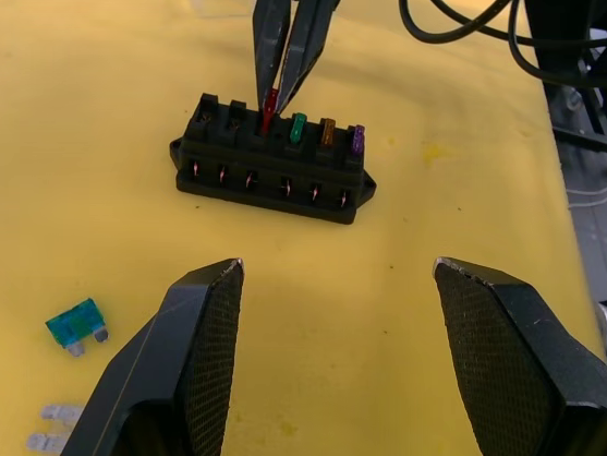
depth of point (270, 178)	21 centimeters
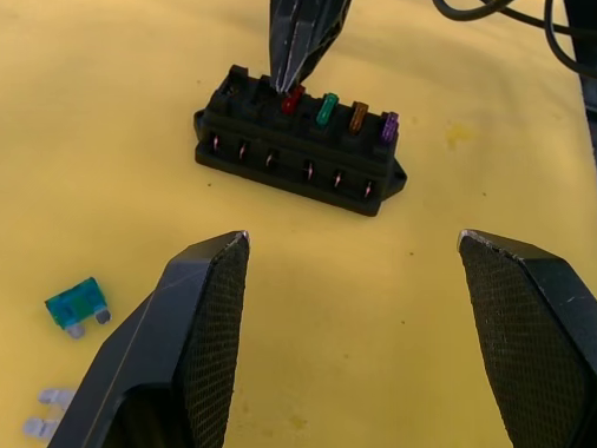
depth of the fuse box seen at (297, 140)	21 centimeters
